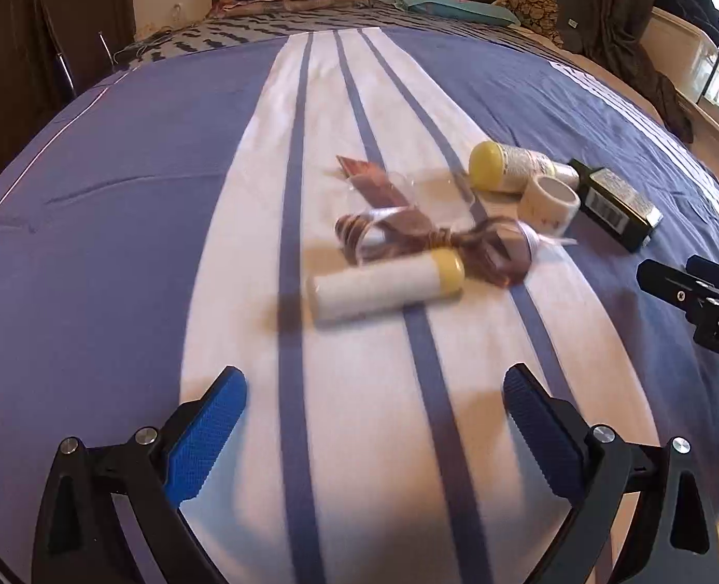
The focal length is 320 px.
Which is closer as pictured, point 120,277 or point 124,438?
point 124,438

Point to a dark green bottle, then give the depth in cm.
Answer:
(615,209), 15.6 cm

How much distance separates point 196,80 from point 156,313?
1.327 ft

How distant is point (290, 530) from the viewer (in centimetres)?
8.4

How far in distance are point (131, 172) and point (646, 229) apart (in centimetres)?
38.8

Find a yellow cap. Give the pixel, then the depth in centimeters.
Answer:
(450, 272), 13.0 centimeters

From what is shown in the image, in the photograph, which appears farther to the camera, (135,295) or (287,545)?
(135,295)

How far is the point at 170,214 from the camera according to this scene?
0.172m

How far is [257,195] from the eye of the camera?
181mm

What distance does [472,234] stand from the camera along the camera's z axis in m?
0.137

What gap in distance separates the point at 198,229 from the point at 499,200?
0.595 ft

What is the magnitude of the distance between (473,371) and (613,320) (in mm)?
88

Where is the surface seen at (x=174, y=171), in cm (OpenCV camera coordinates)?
(-14.1, -8.9, 20.0)

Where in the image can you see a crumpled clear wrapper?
[377,184]

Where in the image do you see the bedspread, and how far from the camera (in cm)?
(117, 203), 18.1 cm

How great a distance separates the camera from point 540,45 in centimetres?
81.2

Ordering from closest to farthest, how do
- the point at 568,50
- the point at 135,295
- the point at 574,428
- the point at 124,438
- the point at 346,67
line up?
the point at 574,428 < the point at 124,438 < the point at 135,295 < the point at 346,67 < the point at 568,50

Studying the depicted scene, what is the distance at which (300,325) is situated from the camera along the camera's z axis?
0.131 metres

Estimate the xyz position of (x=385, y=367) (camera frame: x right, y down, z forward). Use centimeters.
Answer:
(1.0, 2.9, 12.1)

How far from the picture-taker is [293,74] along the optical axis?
324 mm

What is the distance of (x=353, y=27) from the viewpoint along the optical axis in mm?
594
